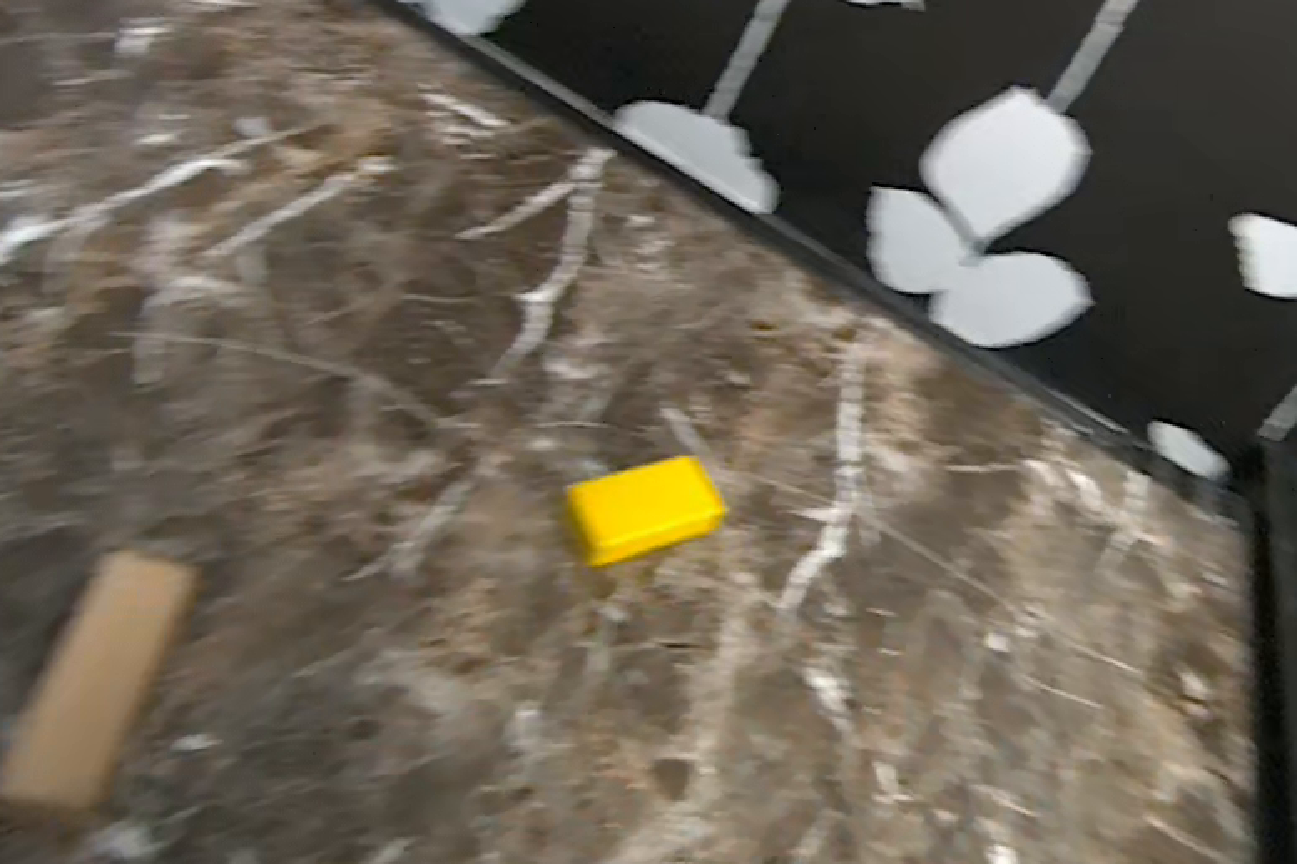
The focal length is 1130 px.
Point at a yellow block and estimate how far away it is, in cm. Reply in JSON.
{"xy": [656, 505], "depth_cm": 45.5}
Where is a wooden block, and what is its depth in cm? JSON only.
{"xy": [54, 776], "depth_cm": 31.3}
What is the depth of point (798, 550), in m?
0.487
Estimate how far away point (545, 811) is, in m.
0.371
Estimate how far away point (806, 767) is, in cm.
42.0
